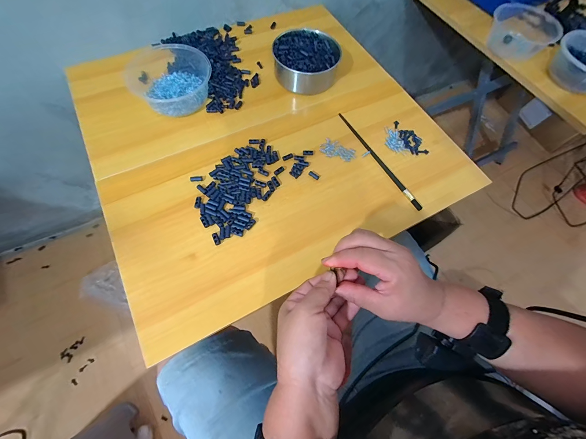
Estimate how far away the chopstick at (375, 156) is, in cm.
45.2
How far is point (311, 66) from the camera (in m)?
0.48
